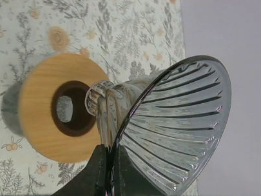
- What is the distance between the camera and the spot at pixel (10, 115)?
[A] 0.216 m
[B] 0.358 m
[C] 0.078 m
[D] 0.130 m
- [B]
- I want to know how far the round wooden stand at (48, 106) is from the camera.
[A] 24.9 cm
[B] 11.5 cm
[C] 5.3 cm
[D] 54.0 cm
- [A]
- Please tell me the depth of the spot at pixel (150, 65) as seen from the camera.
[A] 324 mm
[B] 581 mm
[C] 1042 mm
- [B]
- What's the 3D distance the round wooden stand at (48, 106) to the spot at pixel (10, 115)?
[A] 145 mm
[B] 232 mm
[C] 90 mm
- [A]
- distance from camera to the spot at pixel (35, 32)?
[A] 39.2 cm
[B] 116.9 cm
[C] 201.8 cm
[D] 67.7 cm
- [A]
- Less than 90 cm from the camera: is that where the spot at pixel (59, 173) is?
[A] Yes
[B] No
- [A]
